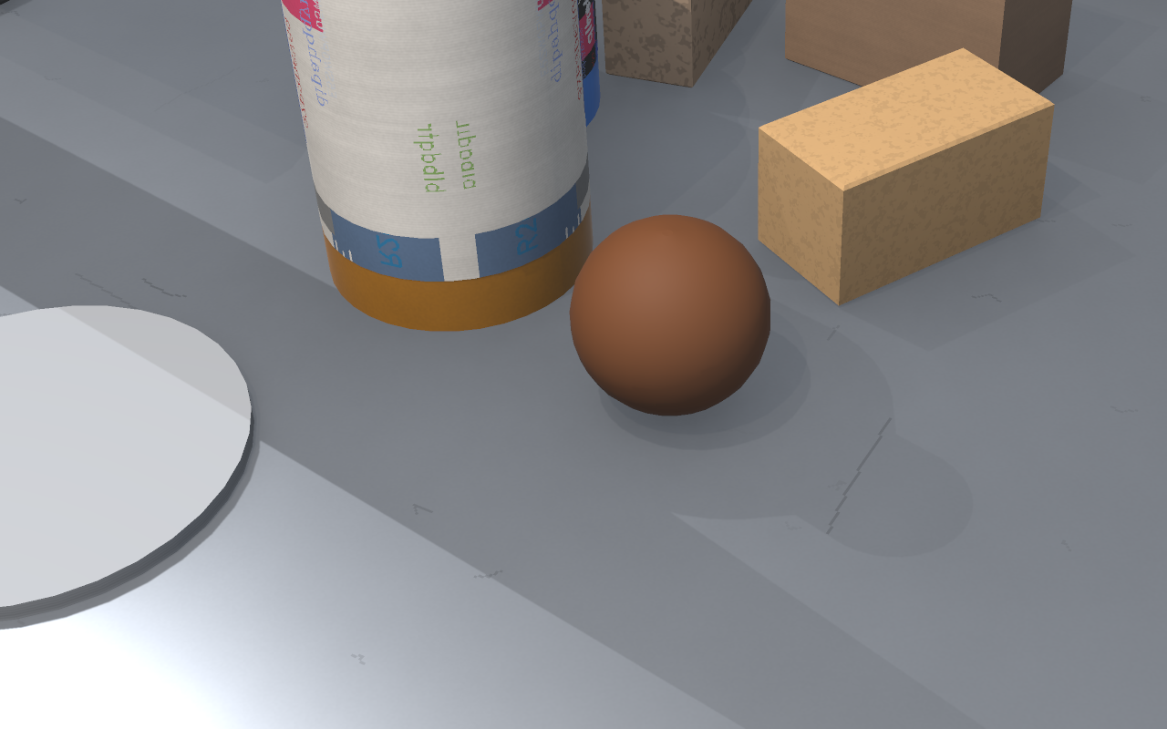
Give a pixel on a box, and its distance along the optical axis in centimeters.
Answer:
(902, 173), 41.6 centimeters

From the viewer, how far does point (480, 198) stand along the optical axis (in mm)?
409

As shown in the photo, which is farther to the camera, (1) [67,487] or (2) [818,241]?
(2) [818,241]

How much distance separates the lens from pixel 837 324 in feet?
1.394

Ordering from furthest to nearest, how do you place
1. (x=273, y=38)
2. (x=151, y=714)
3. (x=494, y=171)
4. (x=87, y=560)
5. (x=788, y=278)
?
1. (x=273, y=38)
2. (x=788, y=278)
3. (x=494, y=171)
4. (x=87, y=560)
5. (x=151, y=714)

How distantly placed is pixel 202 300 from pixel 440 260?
0.223 ft

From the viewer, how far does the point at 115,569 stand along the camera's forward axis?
0.370 meters

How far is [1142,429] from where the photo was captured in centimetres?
39.1

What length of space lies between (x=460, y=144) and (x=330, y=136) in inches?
1.24

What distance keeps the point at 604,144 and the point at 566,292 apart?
0.067 meters

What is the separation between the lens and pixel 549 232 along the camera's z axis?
425mm

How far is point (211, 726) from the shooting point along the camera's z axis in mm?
342

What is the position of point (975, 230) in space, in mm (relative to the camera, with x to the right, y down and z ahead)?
(95, -33, 441)

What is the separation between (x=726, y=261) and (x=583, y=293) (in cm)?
3.1

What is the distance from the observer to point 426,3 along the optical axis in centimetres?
37.6

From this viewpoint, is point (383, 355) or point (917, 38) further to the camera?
point (917, 38)

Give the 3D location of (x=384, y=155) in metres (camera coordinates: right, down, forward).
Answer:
(-0.044, -0.046, 0.401)

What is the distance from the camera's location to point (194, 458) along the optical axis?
0.395 meters
